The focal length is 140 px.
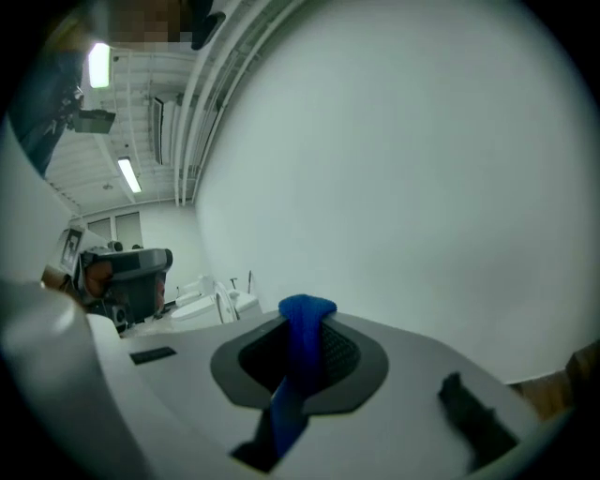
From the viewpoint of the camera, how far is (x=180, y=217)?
3.299m

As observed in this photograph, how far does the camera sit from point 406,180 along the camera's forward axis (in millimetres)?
412

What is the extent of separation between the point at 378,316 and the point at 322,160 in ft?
2.621

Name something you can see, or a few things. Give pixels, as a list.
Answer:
- cloth (305,347)

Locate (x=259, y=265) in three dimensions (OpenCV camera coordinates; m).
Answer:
(-0.404, 0.254, 1.283)

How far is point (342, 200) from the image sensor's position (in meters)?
0.606

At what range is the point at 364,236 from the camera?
0.576 metres

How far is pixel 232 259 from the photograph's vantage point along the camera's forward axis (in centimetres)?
181.1

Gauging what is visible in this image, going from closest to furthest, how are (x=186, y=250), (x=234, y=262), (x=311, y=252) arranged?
(x=311, y=252)
(x=234, y=262)
(x=186, y=250)

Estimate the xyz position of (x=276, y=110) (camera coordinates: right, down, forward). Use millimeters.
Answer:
(-174, -860, 739)

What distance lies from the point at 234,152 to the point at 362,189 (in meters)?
1.344

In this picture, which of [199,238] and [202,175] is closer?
[202,175]

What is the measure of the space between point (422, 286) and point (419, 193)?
0.352 metres

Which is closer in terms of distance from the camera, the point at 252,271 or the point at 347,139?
the point at 347,139

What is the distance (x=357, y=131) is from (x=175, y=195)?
13.088 ft

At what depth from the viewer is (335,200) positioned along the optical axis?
63.3 cm

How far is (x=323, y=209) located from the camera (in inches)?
27.09

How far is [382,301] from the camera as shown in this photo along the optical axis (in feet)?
1.855
